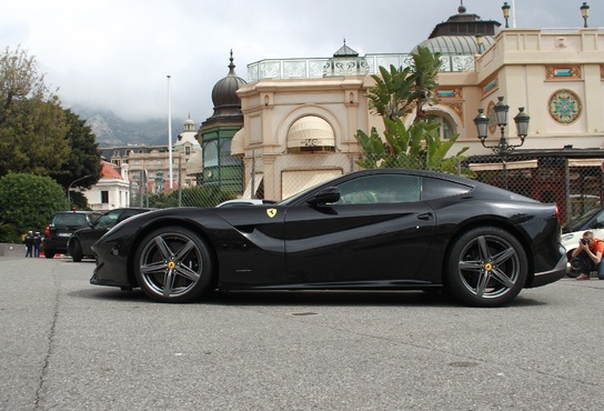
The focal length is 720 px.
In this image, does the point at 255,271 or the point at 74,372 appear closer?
the point at 74,372

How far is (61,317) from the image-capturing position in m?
5.39

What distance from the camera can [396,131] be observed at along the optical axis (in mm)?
18933

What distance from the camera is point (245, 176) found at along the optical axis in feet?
109

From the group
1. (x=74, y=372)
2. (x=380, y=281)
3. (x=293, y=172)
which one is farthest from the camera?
(x=293, y=172)

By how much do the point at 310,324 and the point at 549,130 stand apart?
2779 centimetres

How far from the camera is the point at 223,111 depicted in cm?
4409

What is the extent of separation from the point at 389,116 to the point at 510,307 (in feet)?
70.7

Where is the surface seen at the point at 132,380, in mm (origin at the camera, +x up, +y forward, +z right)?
(-848, 3471, -821)

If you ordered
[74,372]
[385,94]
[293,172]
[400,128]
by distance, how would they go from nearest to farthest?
[74,372] < [400,128] < [385,94] < [293,172]

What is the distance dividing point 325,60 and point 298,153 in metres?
4.72

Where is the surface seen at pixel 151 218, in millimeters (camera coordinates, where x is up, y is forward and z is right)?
(-114, 6375, -1339)

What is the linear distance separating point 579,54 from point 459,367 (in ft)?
98.6

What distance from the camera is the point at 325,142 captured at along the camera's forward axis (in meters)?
31.9

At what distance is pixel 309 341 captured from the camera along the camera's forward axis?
449 cm

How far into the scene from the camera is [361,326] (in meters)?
5.15

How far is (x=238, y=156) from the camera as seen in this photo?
36525mm

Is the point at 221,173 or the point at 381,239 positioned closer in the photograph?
the point at 381,239

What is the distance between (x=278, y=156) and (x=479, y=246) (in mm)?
26912

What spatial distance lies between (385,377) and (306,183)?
28919 mm

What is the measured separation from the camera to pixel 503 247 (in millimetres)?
6321

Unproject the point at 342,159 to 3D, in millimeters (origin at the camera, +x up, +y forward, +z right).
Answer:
(2028, 31540, 1783)
